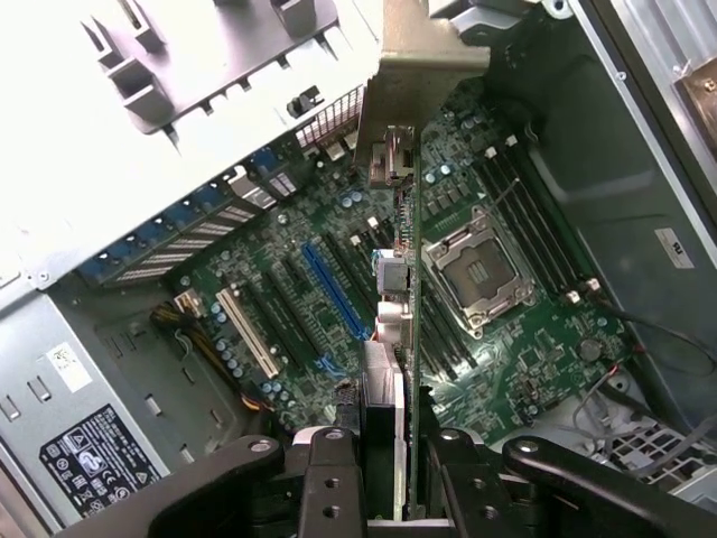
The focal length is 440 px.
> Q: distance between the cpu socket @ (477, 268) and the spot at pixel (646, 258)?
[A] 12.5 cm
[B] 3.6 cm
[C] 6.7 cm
A
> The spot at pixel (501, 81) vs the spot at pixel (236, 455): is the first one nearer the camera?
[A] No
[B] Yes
A
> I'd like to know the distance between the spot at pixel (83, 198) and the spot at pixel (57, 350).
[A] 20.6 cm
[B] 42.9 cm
A
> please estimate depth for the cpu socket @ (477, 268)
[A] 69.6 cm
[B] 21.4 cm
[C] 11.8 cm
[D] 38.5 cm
D
